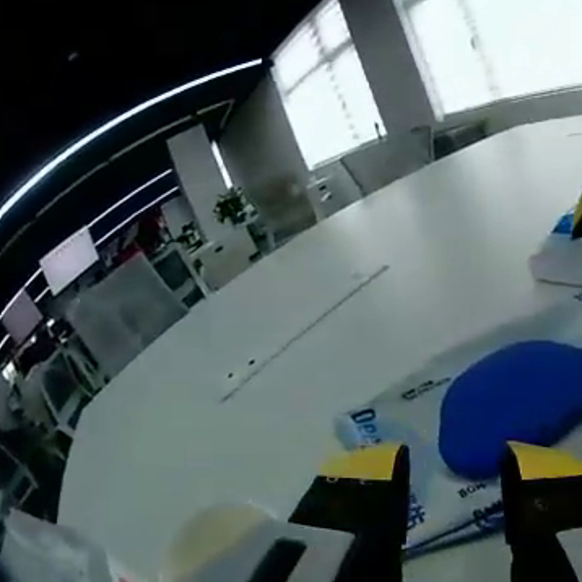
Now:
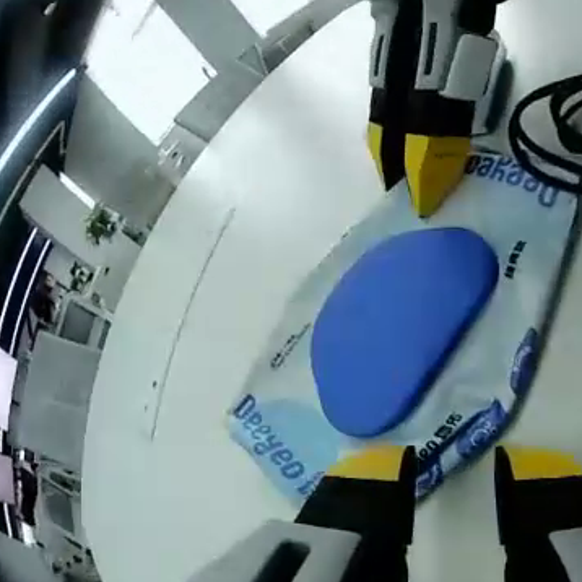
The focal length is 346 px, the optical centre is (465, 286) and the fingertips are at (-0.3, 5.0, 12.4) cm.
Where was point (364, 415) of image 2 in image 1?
[473, 457]
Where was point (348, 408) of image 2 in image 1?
[461, 448]
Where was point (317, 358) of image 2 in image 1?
[448, 404]
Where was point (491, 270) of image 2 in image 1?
out of view
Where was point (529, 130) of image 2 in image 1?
out of view
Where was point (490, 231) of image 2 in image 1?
out of view
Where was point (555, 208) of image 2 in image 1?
out of view
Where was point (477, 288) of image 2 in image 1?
out of view
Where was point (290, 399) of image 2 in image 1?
[409, 424]
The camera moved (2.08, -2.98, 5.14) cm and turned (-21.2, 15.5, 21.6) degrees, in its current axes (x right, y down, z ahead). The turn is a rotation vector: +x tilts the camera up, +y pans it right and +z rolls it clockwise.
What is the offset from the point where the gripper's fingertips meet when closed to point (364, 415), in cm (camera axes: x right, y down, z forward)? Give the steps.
Match in image 1: (473, 457)
Lens distortion: noticeable, but triangulation still works here
Without the rotation = (473, 457) rotated by (21.2, -15.5, -21.6) degrees = (418, 323)
Shift in y = 323 - 415 = -92 px
Pixels from centre = 323 - 286 = 37 px
Depth = (focal length * move down - pixels from centre * move ahead) / shift = (346 * (-2.98) - 37 * 5.14) / (-92) = (-1031.08 - 190.18) / (-92) = -1221.26 / (-92) = 13.3 cm
Right of the camera: about -4.2 cm
Down from the camera: about 5.4 cm
From the fingertips = (right, down, depth) - fingertips = (-4.2, 5.4, 13.3) - (-0.3, 5.0, 12.4) = (-3.9, 0.4, 0.9) cm
Is that point where the fingertips would close? maybe
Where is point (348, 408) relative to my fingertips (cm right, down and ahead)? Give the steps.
Match in image 1: (461, 448)
Lens distortion: noticeable, but triangulation still works here
Without the rotation = (461, 448) rotated by (21.2, -15.5, -21.6) degrees = (404, 321)
Shift in y = 321 - 408 = -87 px
Pixels from centre = 321 - 286 = 35 px
Depth = (focal length * move down - pixels from centre * move ahead) / shift = (346 * (-2.98) - 35 * 5.14) / (-87) = (-1031.08 - 179.9) / (-87) = -1210.98 / (-87) = 13.9 cm
Right of the camera: about -5.1 cm
Down from the camera: about 5.4 cm
From the fingertips = (right, down, depth) - fingertips = (-5.1, 5.4, 13.9) - (-0.3, 5.0, 12.4) = (-4.8, 0.4, 1.5) cm
Is that point where the fingertips would close? maybe
